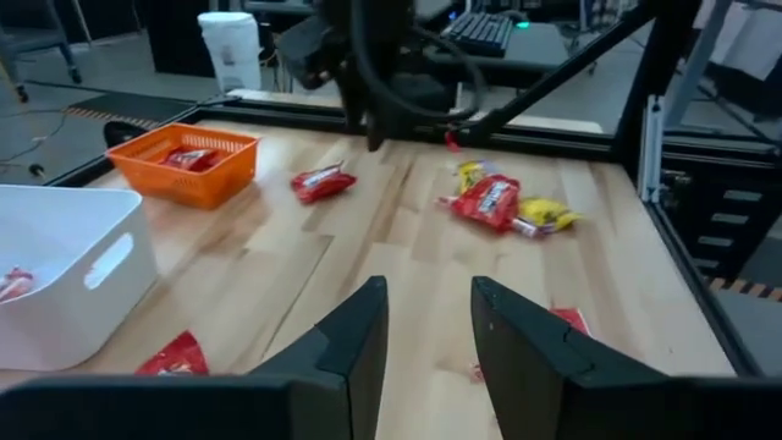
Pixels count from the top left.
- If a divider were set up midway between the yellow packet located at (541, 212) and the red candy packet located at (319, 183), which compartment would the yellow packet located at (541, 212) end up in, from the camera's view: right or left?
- Right
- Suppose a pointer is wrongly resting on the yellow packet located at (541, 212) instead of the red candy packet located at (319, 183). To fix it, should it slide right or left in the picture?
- Left
